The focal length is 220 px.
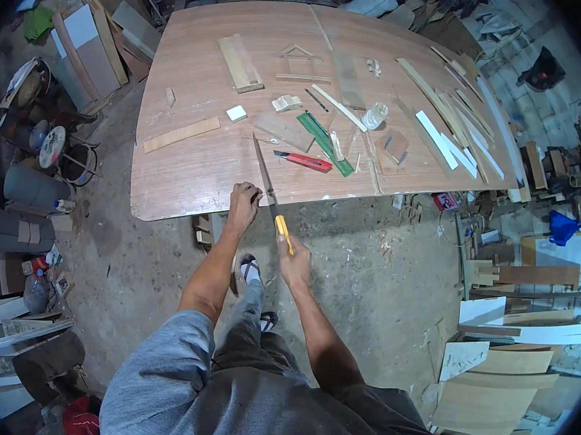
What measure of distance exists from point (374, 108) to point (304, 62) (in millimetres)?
345

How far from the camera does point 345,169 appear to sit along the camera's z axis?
26.64 inches

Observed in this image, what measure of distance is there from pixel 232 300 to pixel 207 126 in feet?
3.265

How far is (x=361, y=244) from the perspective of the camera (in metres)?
1.468

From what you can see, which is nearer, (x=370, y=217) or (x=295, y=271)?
(x=295, y=271)

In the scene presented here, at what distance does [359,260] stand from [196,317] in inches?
51.40

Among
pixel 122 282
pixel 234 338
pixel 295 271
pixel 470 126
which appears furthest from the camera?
pixel 122 282

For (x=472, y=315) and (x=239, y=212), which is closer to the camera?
(x=239, y=212)

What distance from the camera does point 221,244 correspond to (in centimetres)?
47.2

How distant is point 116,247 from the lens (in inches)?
45.36

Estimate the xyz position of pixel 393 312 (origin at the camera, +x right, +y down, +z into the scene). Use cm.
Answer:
(79.1, 71.3, 145.4)

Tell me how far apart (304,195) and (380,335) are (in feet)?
4.497

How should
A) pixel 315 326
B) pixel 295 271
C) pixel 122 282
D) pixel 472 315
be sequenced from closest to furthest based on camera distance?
pixel 315 326 < pixel 295 271 < pixel 122 282 < pixel 472 315

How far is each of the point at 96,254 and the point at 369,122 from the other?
5.804 ft

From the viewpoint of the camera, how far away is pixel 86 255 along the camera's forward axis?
42.23 inches

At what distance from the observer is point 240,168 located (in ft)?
2.072

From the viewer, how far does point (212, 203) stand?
23.68 inches

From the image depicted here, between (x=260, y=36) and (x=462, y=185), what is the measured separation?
1.114 meters

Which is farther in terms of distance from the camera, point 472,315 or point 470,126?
point 472,315

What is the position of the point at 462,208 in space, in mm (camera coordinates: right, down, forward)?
(1664, -104, 1696)

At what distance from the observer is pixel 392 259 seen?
58.73 inches

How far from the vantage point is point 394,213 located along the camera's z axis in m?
1.543

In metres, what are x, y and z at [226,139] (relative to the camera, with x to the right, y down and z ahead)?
(-0.195, -0.243, 0.640)
